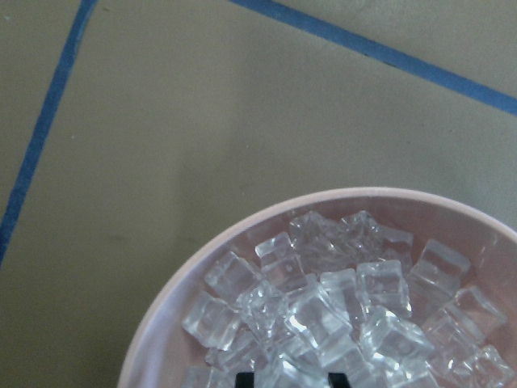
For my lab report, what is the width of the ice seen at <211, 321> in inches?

about 1.0 inches

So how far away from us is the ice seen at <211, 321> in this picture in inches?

about 7.8 inches

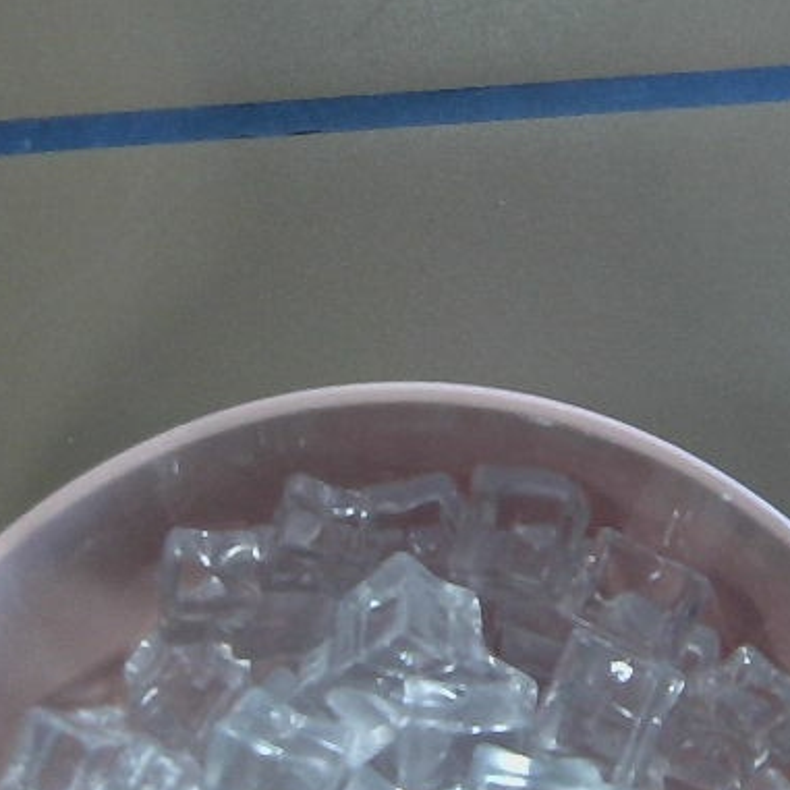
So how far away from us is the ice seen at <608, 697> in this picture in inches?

about 7.5 inches

